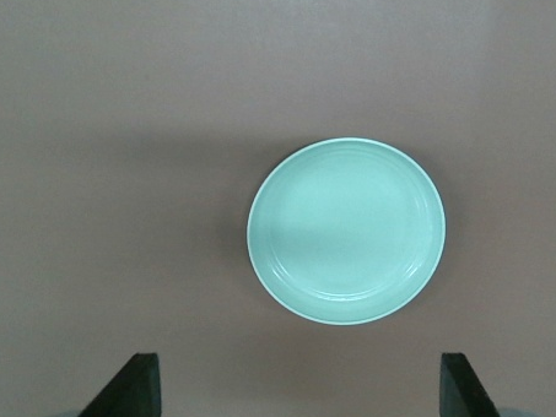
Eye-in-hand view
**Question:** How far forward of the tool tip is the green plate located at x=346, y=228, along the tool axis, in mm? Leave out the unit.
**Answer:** 332

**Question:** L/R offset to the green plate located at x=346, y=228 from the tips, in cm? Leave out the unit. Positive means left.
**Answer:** -2.6

